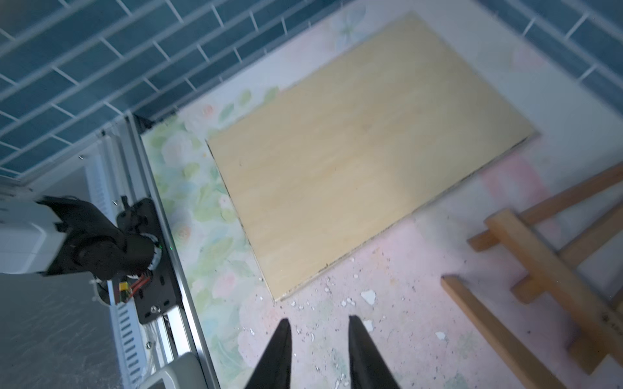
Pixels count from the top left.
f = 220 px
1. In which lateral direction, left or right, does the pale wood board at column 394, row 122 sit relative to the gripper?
The lateral correction needed for the pale wood board at column 394, row 122 is to the right.
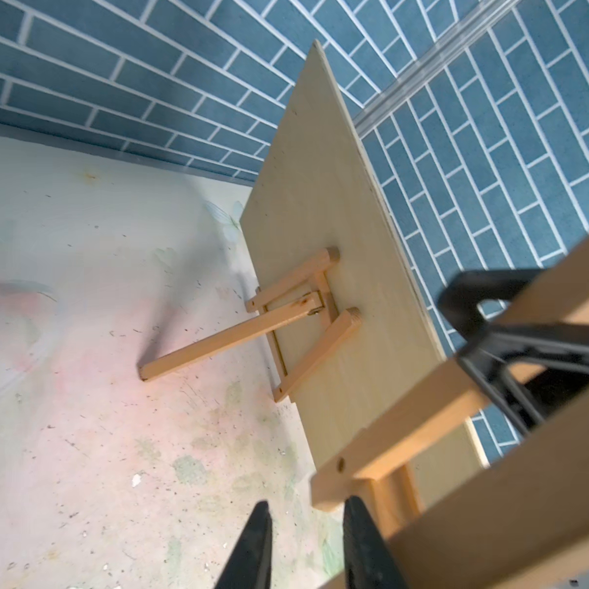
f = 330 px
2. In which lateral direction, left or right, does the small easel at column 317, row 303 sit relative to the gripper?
The lateral correction needed for the small easel at column 317, row 303 is to the right.
